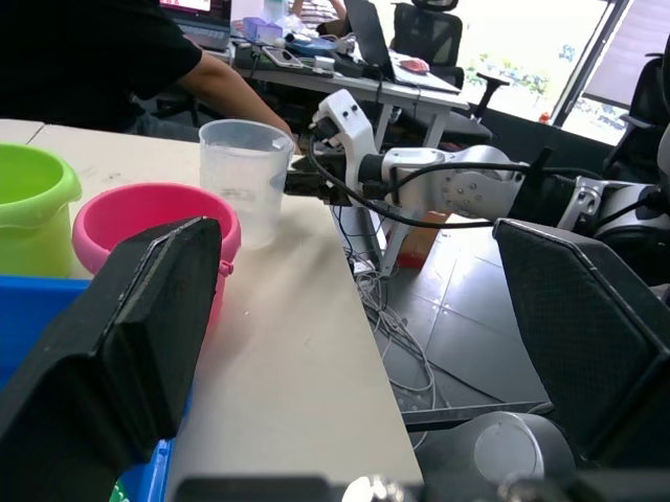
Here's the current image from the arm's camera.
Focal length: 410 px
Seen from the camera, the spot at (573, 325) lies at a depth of 7.1 cm.
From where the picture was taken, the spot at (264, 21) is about 115.8 cm away.
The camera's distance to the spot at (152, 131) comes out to 96.5 cm.
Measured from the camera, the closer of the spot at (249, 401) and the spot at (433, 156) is the spot at (249, 401).
